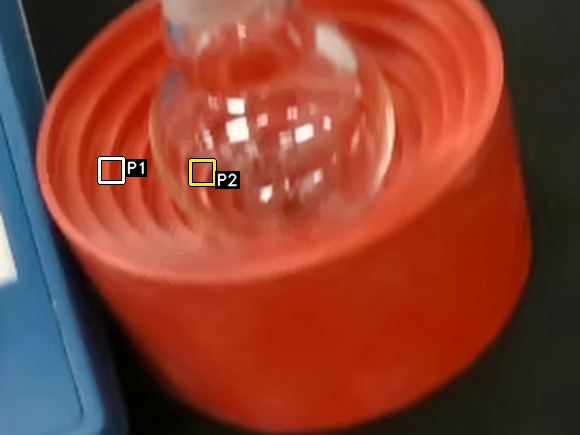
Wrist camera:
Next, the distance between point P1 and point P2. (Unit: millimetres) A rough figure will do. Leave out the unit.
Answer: 23
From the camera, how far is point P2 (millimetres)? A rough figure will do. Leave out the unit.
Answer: 252
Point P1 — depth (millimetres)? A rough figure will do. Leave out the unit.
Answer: 265
